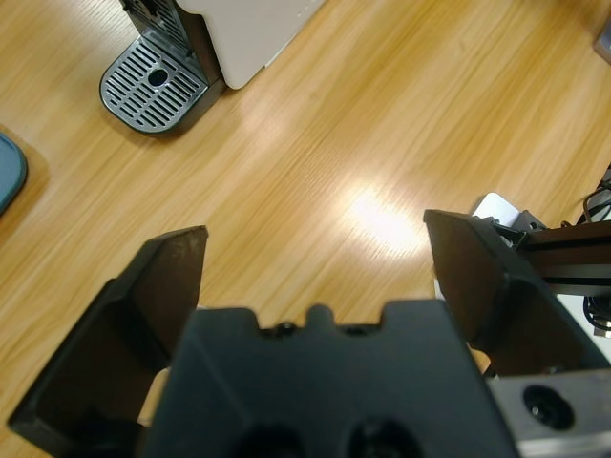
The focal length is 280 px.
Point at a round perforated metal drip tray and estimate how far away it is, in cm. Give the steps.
Location: (147, 90)
Opposite edges: (115, 63), (183, 117)
Size in pixels = √((183 - 115)² + (117 - 63)²) = 87 px
True size ≈ 8.3 cm
Distance = focal length × true size / size in pixels = 280 × 8.3 / 87 = 26.7 cm
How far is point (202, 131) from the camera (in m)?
0.291
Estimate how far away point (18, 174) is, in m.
0.260
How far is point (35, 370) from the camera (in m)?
0.260
